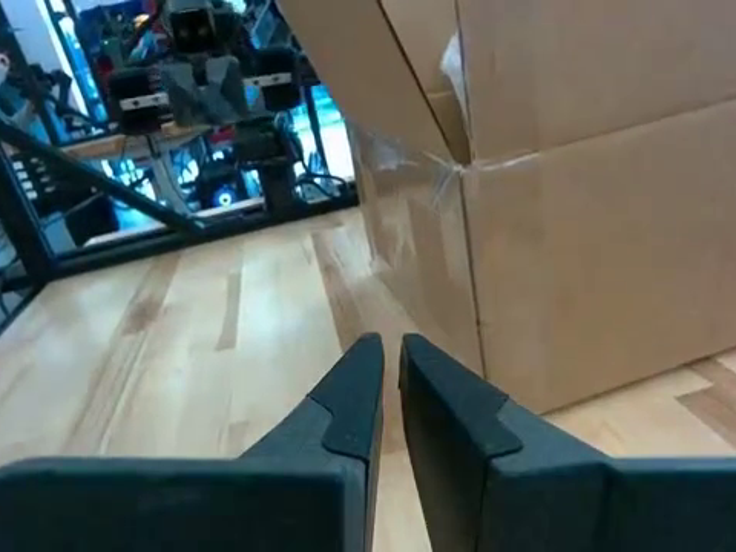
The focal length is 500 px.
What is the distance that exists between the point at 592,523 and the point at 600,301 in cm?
23.7

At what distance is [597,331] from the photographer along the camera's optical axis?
0.859 ft

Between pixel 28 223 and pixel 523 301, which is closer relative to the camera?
pixel 523 301

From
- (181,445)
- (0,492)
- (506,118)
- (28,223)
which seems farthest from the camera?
(28,223)

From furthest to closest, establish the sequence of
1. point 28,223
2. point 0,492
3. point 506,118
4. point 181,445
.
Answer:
1. point 28,223
2. point 181,445
3. point 506,118
4. point 0,492

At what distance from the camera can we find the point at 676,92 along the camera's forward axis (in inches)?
8.46

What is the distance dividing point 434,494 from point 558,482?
0.040m

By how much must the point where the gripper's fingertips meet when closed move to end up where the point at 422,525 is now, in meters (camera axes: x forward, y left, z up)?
(0.134, -0.018, -0.103)

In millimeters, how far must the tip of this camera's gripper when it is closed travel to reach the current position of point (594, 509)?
71

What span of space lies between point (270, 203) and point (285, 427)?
65.1 cm

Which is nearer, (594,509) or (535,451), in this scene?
(594,509)

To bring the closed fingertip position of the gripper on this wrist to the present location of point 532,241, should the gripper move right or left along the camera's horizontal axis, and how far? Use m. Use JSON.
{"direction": "right", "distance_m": 0.067}

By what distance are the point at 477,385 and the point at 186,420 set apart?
0.324 meters

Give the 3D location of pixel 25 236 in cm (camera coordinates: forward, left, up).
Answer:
(62.8, 44.4, 5.1)

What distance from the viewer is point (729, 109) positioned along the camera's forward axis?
0.225 meters

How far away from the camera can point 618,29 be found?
0.197 m

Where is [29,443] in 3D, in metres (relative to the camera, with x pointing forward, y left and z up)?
(0.357, 0.249, -0.124)

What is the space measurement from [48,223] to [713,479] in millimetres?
767

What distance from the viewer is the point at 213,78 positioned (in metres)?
0.489

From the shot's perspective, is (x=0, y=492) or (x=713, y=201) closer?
(x=0, y=492)

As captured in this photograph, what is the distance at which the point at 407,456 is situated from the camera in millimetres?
290

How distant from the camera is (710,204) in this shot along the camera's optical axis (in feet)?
0.806

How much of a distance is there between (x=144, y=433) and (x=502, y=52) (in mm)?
331

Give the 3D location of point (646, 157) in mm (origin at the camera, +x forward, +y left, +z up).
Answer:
(224, -125, 53)

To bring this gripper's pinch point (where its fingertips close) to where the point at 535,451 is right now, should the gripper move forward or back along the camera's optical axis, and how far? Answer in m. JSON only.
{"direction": "back", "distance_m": 0.050}

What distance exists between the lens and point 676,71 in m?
0.210

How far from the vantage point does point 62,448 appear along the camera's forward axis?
34.6 centimetres
